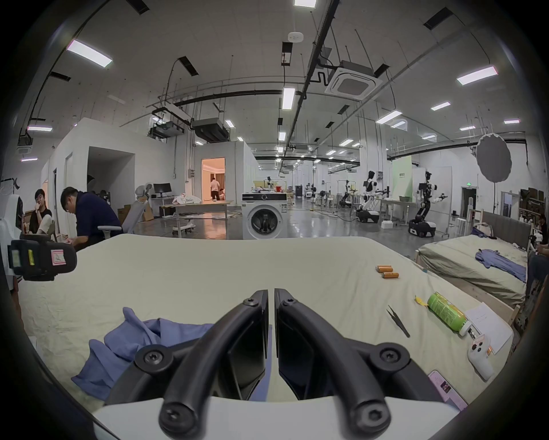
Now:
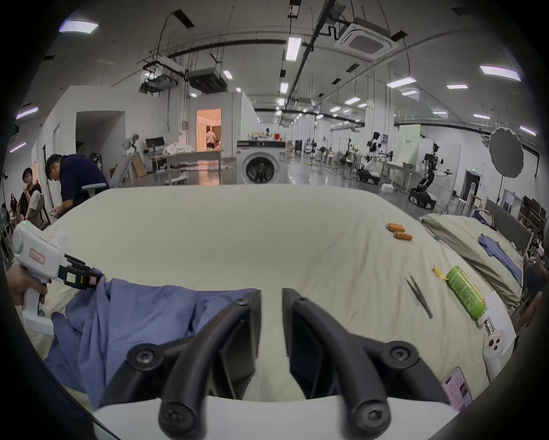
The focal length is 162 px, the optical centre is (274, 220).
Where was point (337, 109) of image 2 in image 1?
[333, 152]
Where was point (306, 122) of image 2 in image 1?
[305, 167]
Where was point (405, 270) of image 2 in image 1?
[388, 303]
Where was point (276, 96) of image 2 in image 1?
[275, 144]
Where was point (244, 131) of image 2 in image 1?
[246, 179]
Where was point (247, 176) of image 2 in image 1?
[252, 227]
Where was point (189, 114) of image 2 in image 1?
[195, 162]
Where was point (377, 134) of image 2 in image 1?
[371, 173]
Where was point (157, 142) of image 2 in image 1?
[164, 188]
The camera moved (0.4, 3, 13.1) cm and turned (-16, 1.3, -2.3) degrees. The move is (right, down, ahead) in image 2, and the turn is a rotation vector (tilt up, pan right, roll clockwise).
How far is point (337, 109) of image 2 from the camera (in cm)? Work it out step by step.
Same point in image 1: (333, 152)
Lens distortion: too large to triangulate
Estimated depth ≈ 636.9 cm
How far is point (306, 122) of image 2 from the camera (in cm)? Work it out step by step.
Same point in image 1: (305, 167)
Lens distortion: too large to triangulate
Estimated depth ≈ 665.8 cm
